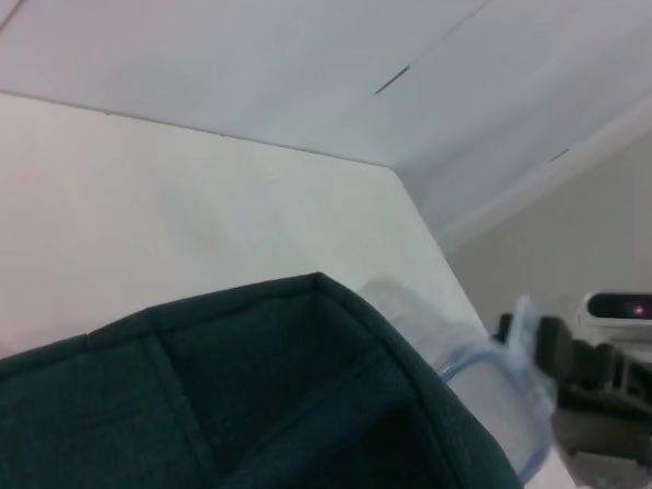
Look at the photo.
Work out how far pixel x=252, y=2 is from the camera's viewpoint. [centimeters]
45.8

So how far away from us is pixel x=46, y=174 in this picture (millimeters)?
429

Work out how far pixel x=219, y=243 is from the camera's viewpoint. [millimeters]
532

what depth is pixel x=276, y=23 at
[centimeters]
49.1

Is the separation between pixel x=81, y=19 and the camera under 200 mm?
nope

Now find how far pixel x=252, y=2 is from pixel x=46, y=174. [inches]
7.0

